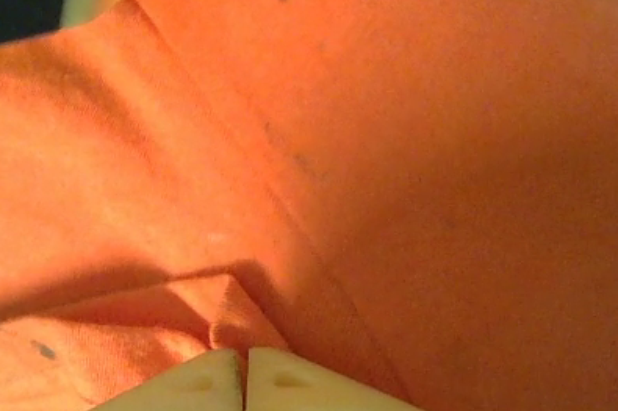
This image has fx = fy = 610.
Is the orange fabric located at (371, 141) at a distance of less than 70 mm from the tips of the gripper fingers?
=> yes
